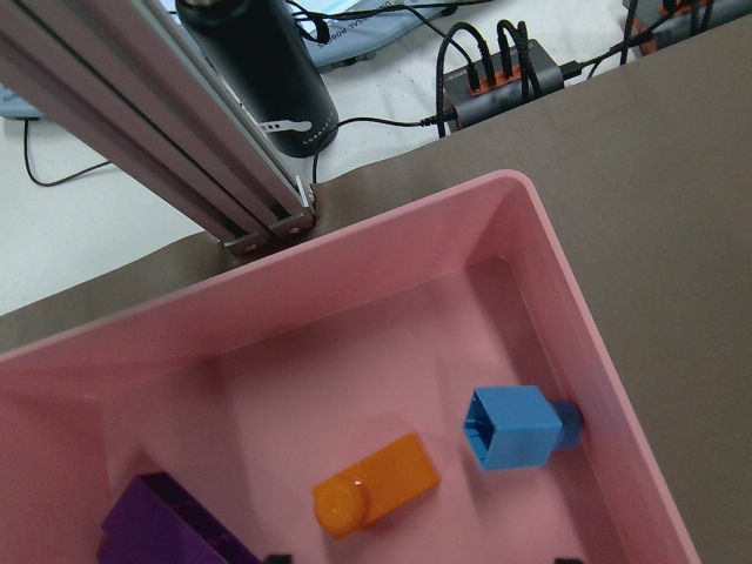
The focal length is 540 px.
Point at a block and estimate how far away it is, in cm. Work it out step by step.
Position in the image: (397, 472)
Edges: (318, 518), (426, 457)
Apparent span = sqrt((426 - 318)^2 + (518 - 457)^2) = 124 px
Physical span ≈ 6.8 cm
Depth = focal length * physical span / apparent span = 540 * 6.8 / 124 = 29.6 cm
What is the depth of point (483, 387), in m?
0.329
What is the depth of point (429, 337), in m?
0.345
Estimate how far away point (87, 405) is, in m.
0.369
